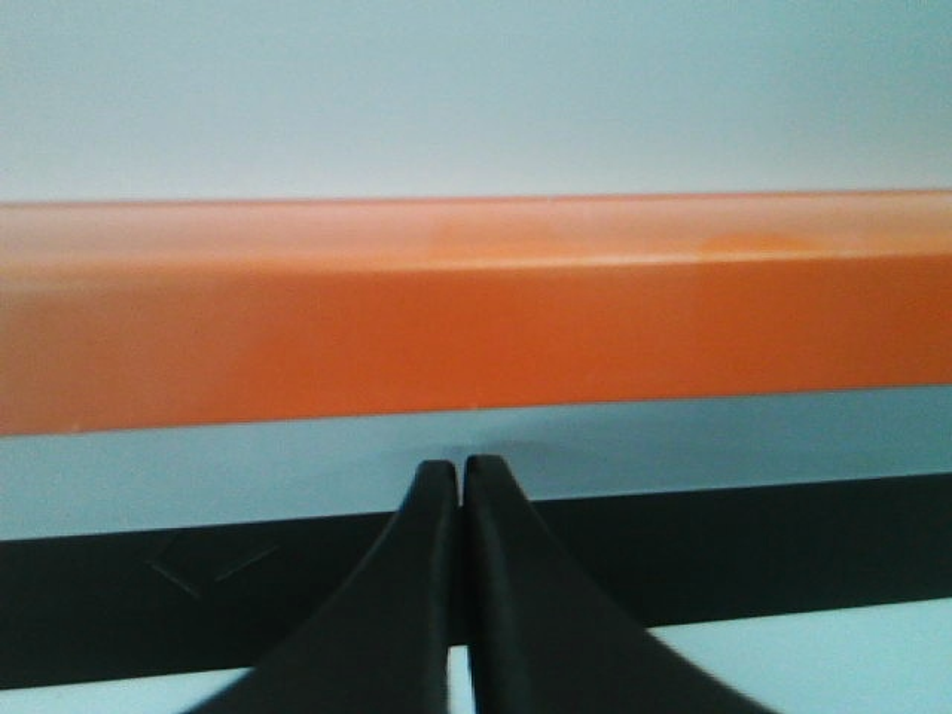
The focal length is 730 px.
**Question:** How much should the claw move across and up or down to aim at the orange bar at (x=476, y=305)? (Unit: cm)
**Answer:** right by 0.1 cm, then up by 4.0 cm

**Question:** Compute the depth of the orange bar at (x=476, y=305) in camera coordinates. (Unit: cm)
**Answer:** 9.7 cm

